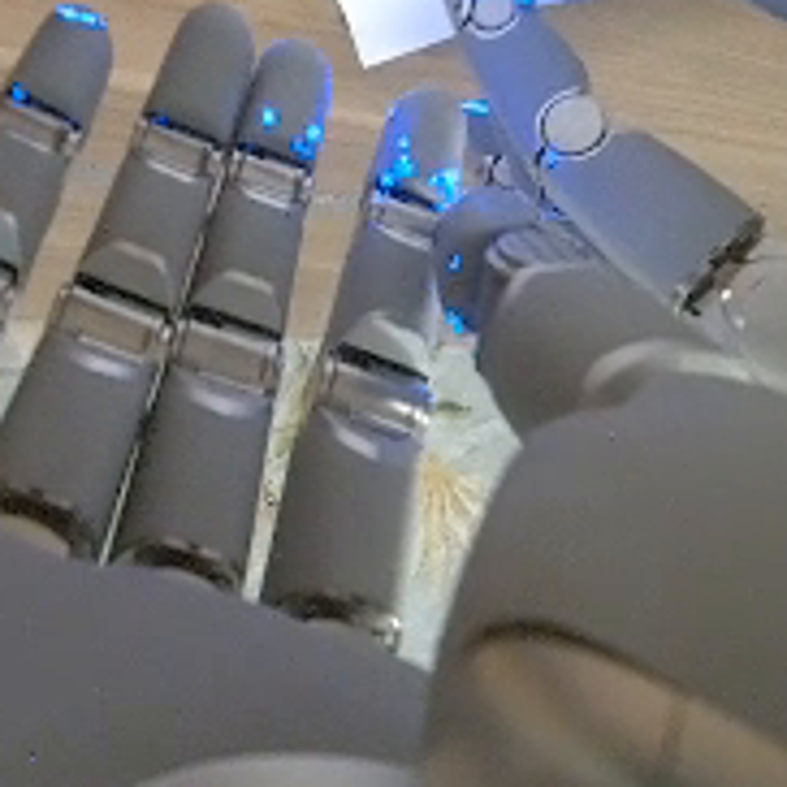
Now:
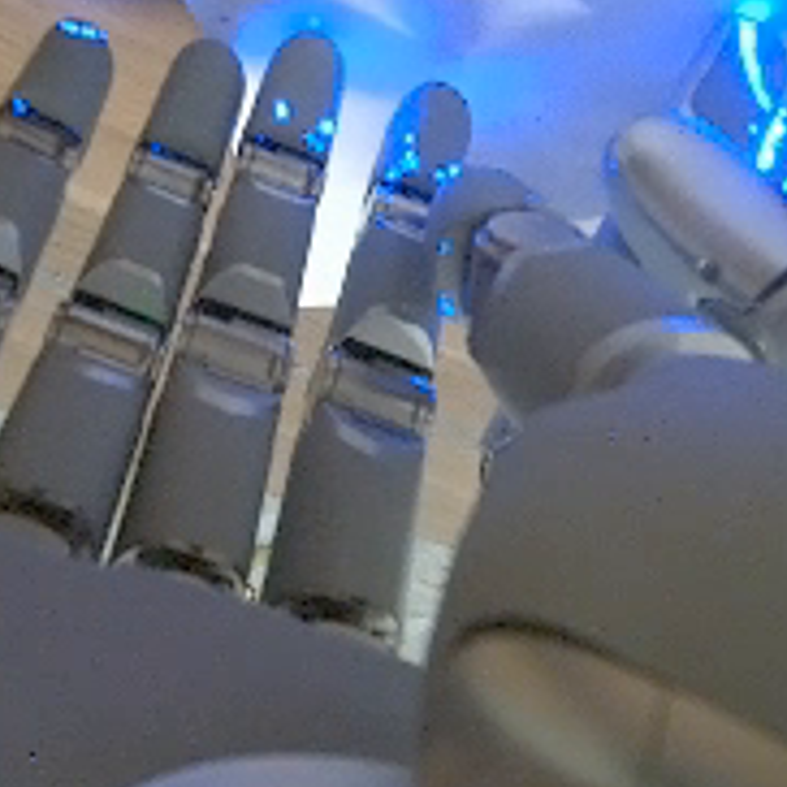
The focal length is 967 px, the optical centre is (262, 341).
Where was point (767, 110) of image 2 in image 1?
moved
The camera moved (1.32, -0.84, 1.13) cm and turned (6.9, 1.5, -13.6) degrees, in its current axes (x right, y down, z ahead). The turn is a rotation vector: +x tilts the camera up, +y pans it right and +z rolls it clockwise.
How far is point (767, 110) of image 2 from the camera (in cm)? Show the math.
Same point in image 1: it moved, so can't triangulate
Estimated depth ≈ 14.8 cm
